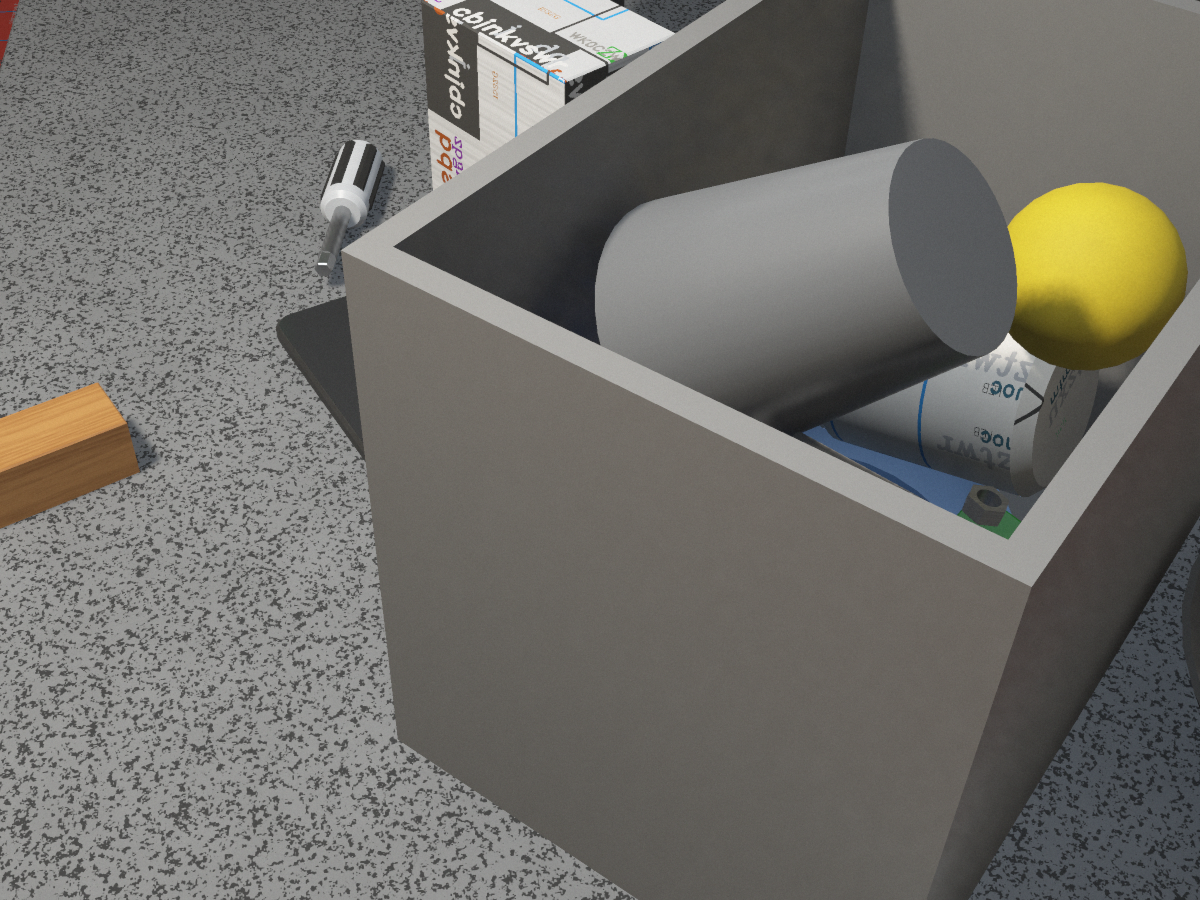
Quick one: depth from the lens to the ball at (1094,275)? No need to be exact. 47 cm.
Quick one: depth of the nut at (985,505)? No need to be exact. 48 cm.
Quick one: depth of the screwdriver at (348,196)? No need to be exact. 77 cm.
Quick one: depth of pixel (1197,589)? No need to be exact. 55 cm.
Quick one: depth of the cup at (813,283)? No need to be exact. 41 cm.
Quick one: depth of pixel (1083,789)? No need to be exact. 53 cm.
